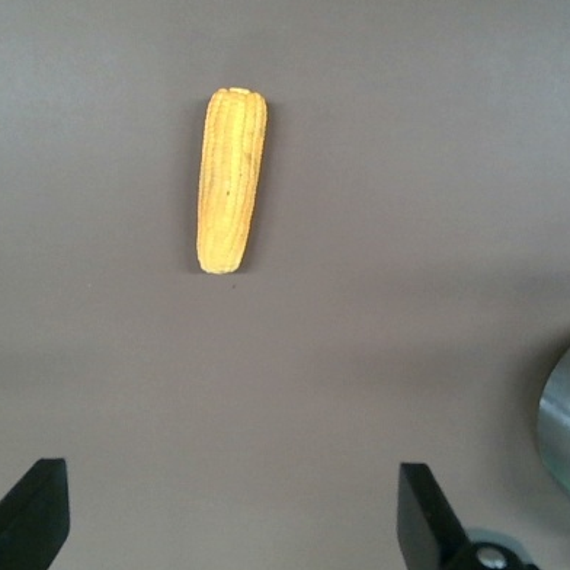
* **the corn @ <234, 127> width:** 5 cm
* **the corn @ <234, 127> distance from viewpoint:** 46 cm
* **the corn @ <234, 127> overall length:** 15 cm
